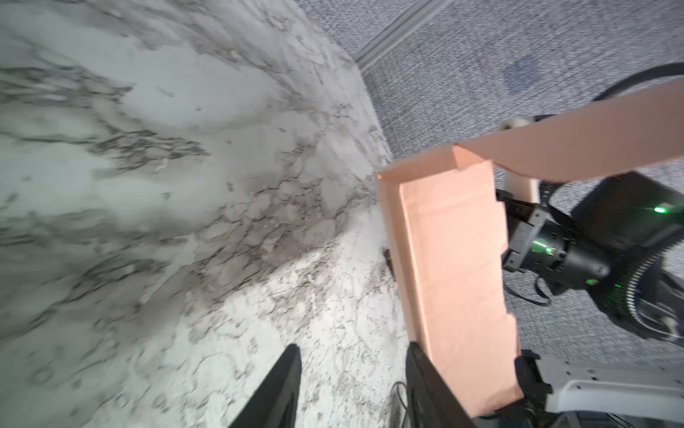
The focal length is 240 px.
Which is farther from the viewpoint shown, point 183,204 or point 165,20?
point 165,20

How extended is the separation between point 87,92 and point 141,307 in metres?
0.122

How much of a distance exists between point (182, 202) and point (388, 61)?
739 mm

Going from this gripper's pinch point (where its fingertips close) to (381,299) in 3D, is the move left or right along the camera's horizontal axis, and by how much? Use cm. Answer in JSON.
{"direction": "right", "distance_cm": 4.6}

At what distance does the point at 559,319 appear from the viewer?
606 mm

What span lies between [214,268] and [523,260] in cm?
27.1

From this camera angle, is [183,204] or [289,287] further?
[289,287]

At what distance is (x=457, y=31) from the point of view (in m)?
0.636

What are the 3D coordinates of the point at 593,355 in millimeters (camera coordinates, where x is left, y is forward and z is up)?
(-597, 583, -316)

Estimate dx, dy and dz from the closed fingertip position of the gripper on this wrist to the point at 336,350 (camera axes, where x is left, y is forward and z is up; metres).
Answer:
(0.013, 0.142, -0.072)

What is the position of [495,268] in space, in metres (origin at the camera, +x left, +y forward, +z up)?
(-0.064, 0.104, -0.020)

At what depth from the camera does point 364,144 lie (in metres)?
0.510

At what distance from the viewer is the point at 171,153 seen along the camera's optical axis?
6.57 inches

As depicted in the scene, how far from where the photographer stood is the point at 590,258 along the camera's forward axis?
9.11 inches

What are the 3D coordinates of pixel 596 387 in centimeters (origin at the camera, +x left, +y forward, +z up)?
(-32.7, 31.6, -21.0)

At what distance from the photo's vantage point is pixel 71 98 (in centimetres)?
13.2

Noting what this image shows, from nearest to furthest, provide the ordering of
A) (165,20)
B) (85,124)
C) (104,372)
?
(104,372)
(85,124)
(165,20)

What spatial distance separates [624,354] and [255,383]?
0.835m

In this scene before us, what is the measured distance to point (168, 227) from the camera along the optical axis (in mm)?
150

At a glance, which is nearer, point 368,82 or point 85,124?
point 85,124

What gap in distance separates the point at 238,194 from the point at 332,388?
0.593 feet

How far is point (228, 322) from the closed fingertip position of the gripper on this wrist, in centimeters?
10.5

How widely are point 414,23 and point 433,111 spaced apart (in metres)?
0.236

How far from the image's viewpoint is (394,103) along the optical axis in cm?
72.2

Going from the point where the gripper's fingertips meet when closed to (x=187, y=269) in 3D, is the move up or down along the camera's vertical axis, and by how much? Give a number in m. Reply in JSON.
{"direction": "up", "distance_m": 0.020}

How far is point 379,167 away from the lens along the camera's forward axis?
1.789ft

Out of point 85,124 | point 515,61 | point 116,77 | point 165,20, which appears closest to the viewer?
point 85,124
